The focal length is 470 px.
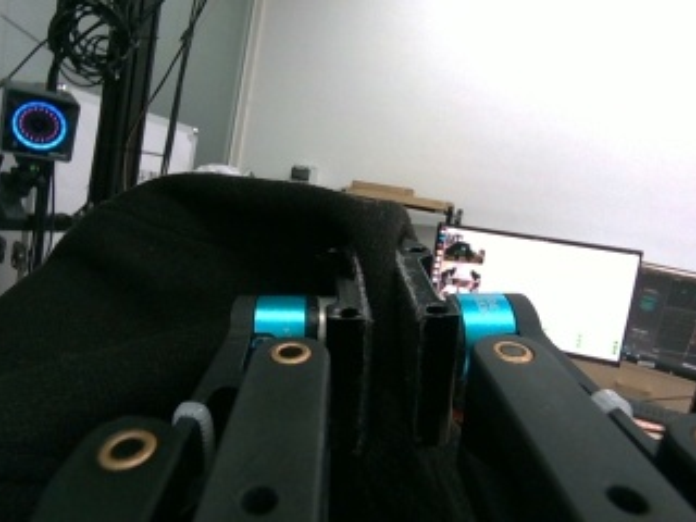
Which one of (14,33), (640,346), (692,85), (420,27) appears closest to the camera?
(640,346)

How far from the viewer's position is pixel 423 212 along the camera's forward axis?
3.000 meters

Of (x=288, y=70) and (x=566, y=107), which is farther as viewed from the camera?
(x=288, y=70)

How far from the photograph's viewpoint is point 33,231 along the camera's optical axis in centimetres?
100.8

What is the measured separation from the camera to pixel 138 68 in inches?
43.08

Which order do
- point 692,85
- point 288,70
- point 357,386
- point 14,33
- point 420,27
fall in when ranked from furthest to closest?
point 288,70 → point 420,27 → point 692,85 → point 14,33 → point 357,386

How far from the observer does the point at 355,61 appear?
3.188 meters

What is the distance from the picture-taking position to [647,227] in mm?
2666

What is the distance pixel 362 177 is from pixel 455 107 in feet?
2.401

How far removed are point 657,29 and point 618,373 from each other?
73.31 inches

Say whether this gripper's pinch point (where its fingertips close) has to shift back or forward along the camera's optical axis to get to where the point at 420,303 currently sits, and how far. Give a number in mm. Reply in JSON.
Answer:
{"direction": "back", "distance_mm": 21}

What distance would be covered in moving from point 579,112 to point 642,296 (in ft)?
5.160

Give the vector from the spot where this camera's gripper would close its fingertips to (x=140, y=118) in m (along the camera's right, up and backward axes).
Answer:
(-0.517, 0.361, -1.025)

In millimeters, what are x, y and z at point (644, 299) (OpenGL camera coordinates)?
(950, -122, -1563)

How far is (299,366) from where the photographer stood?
7.0 cm

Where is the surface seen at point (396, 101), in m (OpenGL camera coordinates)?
(0.314, 1.043, -3.102)

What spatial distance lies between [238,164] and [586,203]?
2369mm

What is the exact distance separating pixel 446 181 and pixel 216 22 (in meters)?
1.896

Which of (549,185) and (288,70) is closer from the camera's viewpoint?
(549,185)

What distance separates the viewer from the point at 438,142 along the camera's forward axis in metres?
3.023

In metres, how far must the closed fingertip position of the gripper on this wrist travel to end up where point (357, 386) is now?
0.027

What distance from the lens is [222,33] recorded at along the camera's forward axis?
3240mm

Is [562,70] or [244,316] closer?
[244,316]

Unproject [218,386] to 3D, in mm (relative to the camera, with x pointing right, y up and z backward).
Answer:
(-20, -19, -72)

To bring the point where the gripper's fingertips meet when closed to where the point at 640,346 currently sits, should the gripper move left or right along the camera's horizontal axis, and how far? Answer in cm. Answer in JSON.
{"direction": "right", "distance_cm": 93.4}

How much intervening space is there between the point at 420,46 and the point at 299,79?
2.857 ft

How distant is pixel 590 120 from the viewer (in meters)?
2.741
